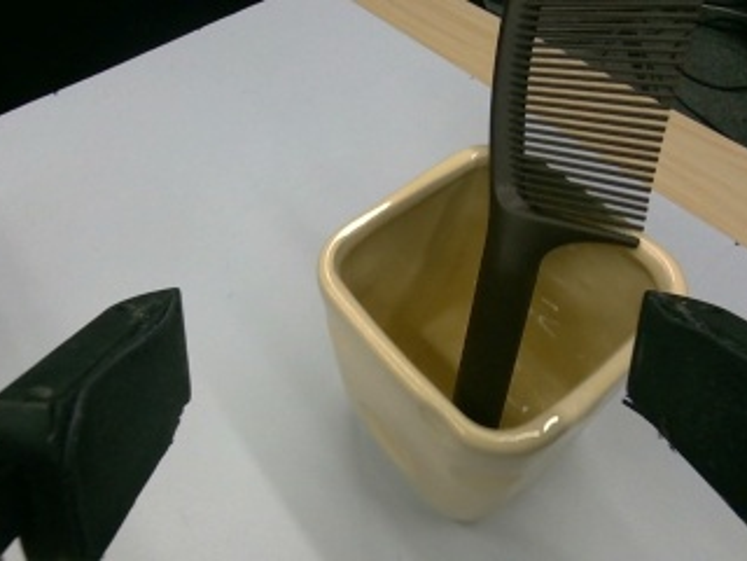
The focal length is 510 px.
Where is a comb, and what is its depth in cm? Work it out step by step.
Location: (575, 111)
Edge pixels: (490, 186), (643, 227)
Span in pixels = √((643 - 490)² + (227 - 186)²) = 158 px
True span ≈ 4.5 cm
Depth = focal length × true span / span in pixels = 510 × 4.5 / 158 = 14.5 cm
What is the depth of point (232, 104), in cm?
36.3
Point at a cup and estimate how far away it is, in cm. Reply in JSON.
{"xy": [414, 412], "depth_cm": 12.8}
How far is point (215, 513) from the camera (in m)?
0.213
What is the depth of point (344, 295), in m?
0.137
